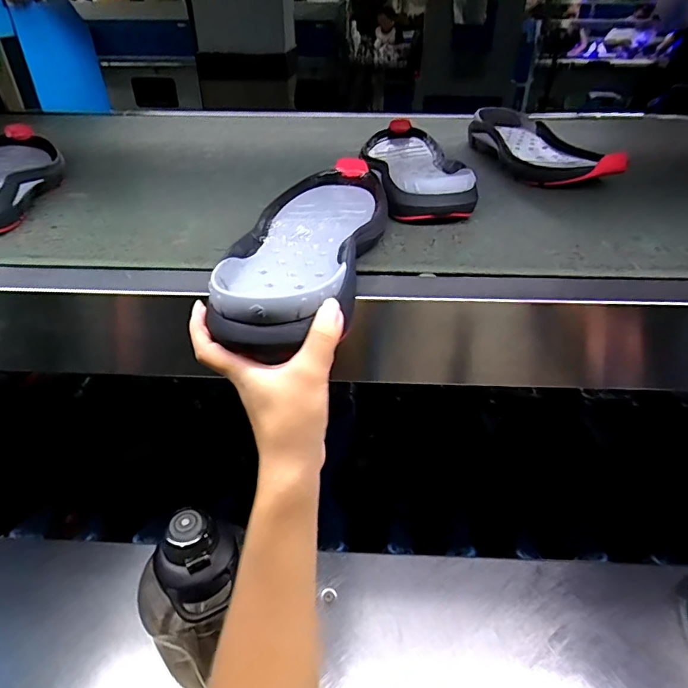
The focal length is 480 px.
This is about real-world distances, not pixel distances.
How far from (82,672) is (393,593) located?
37.3cm

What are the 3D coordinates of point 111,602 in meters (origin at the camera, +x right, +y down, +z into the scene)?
(-0.296, 0.329, 0.606)

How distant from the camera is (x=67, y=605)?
602mm

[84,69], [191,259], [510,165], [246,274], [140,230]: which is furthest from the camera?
[84,69]

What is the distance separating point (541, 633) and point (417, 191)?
1.777 feet

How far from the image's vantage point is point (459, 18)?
2243mm

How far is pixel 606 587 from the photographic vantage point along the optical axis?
24.24 inches

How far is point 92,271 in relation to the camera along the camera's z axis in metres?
0.434

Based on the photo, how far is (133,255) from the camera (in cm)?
46.9

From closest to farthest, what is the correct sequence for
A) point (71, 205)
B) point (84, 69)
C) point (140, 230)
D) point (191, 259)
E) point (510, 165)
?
point (191, 259) < point (140, 230) < point (71, 205) < point (510, 165) < point (84, 69)

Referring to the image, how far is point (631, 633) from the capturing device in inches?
22.52

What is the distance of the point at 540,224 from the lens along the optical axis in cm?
54.4

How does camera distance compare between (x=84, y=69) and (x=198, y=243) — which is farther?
(x=84, y=69)

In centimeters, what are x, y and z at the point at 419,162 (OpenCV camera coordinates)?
(10.4, -24.8, 65.2)

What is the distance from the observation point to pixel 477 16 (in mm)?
2204

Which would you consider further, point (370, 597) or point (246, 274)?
point (370, 597)

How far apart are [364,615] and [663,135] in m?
0.800

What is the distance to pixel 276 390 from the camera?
0.292 meters

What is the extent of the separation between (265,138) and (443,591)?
0.762 metres

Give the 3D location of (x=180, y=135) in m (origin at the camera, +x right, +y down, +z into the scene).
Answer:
(-0.292, -0.373, 0.852)

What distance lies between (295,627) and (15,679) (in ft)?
1.597

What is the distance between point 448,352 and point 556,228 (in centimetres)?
36.0
